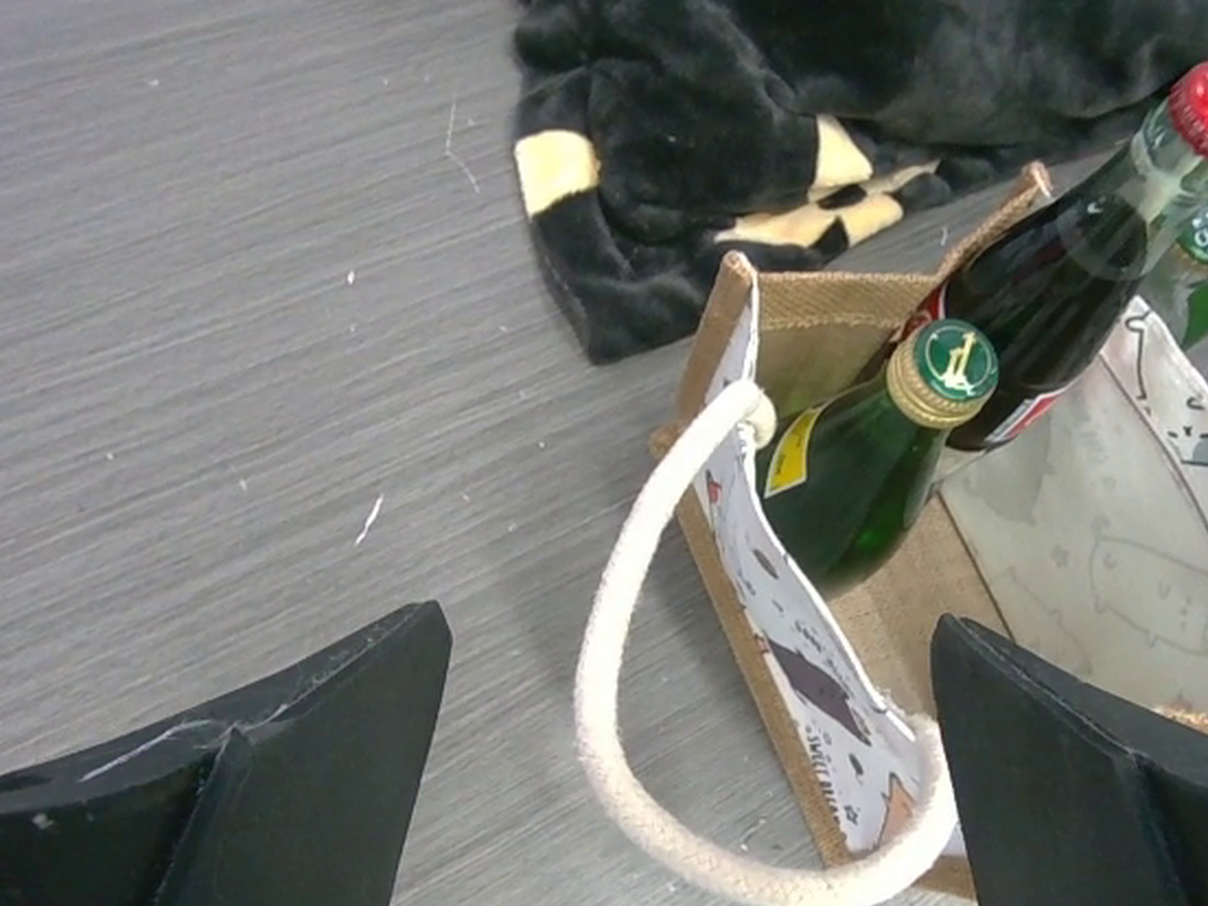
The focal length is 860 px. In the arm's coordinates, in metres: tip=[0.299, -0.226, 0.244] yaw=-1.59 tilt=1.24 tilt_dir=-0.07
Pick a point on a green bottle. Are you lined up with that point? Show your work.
Green bottle: pixel (843, 475)
Going straight down, the gripper lands at: (598, 754)
Error right in the picture ≈ 0.067 m
Error up in the picture ≈ 0.078 m
Picture right, in the arm's axes = (cos(yaw), sin(yaw)) = (cos(-1.59), sin(-1.59)) = (-0.019, -1.000)
Picture up, in the arm's axes = (-sin(yaw), cos(yaw)) = (1.000, -0.019)
Move = error right · picture right + error up · picture up = 0.067 · (-0.019, -1.000) + 0.078 · (1.000, -0.019) = (0.077, -0.068) m
New position = tip + move = (0.299, -0.226) + (0.077, -0.068) = (0.376, -0.294) m
Distance to move = √(0.077² + (-0.068)²) = 0.103 m
Lined up (within 0.02 m)? 0.103 ≥ 0.02, so no
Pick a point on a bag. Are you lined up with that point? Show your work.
Bag: pixel (1117, 537)
Going straight down, the gripper lands at: (598, 754)
Error right in the picture ≈ 0.195 m
Error up in the picture ≈ 0.080 m
Picture right, in the arm's axes = (cos(yaw), sin(yaw)) = (cos(-1.59), sin(-1.59)) = (-0.019, -1.000)
Picture up, in the arm's axes = (-sin(yaw), cos(yaw)) = (1.000, -0.019)
Move = error right · picture right + error up · picture up = 0.195 · (-0.019, -1.000) + 0.080 · (1.000, -0.019) = (0.076, -0.197) m
New position = tip + move = (0.299, -0.226) + (0.076, -0.197) = (0.375, -0.423) m
Distance to move = √(0.076² + (-0.197)²) = 0.211 m
Lined up (within 0.02 m)? 0.211 ≥ 0.02, so no
